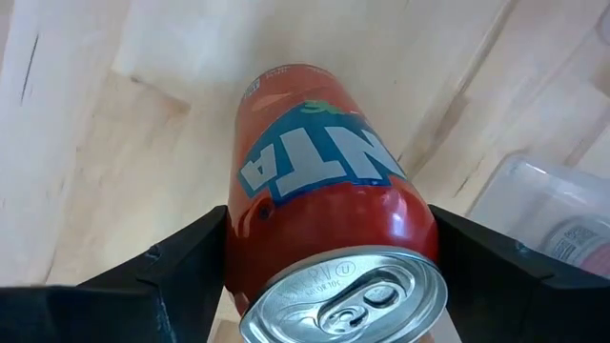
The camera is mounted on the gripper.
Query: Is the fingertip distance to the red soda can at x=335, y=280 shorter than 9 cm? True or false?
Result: true
